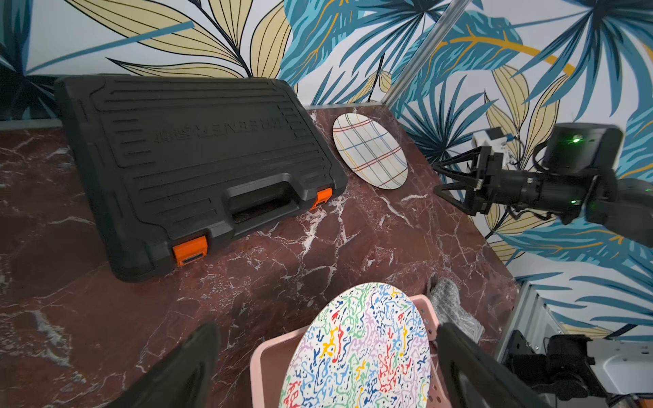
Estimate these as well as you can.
Query: The spot at pixel (x=260, y=42) is how far from the camera in centimetres? Return JSON.
Result: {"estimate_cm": 44.3}
Query: The spot at pixel (x=260, y=42) to the spot at pixel (x=527, y=292), how far in centimetres? Return JSON.
Result: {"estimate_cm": 94.1}
Query: How far from the camera would you say the spot at pixel (x=440, y=84) is in centimetres? Return JSON.
Result: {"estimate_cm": 74.9}
